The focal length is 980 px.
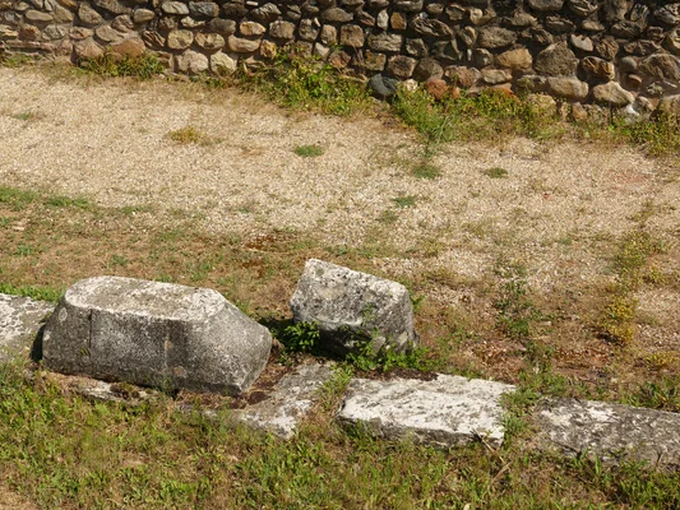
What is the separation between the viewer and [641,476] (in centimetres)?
434

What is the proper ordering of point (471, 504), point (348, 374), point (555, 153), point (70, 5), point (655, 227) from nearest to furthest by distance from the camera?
point (471, 504) → point (348, 374) → point (655, 227) → point (555, 153) → point (70, 5)

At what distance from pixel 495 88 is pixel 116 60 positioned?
3998mm

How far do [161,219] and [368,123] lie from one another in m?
2.68

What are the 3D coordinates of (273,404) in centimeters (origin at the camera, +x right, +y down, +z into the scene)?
(-33, 75, 489)

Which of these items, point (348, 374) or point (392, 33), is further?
point (392, 33)

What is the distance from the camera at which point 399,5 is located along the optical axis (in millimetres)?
9357

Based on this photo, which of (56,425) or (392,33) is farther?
(392,33)

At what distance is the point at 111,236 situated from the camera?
23.6 feet

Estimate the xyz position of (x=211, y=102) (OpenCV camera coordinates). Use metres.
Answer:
(-1.29, -1.53, 9.79)

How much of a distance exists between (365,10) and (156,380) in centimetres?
566

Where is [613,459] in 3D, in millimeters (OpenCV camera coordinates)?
(1231, 923, 4413)

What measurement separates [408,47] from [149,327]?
18.2 feet

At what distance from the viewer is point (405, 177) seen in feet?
27.3

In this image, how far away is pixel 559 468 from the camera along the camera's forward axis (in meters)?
4.45

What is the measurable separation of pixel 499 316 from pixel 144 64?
18.5ft

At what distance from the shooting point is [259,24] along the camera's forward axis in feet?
32.6

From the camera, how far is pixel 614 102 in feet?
29.8

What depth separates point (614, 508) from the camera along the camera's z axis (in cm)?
424

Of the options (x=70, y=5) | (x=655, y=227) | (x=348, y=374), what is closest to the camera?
(x=348, y=374)

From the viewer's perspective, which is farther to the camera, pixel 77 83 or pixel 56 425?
pixel 77 83

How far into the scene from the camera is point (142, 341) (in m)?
4.83

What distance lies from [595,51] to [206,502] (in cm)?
628
